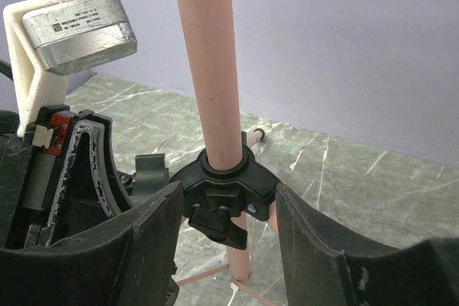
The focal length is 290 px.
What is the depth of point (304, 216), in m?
0.10
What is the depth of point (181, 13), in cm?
10.4
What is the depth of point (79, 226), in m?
0.15
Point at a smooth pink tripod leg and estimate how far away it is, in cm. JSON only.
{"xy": [205, 9], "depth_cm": 10.0}
